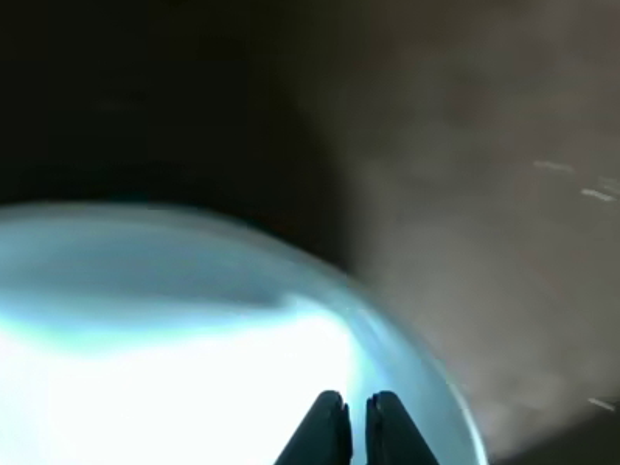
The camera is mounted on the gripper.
[request] What's the z-distance of the surface at [347, 131] from the camera? Measure in centimetres.
[reply] 10.7
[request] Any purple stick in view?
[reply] No.
